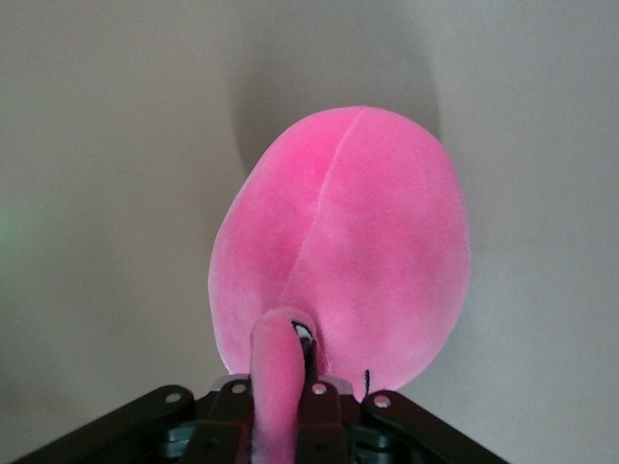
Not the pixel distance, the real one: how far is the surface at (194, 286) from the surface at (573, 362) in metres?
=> Approx. 0.341 m
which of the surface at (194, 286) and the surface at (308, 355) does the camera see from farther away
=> The surface at (194, 286)
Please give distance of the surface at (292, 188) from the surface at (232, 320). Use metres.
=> Approx. 0.066 m
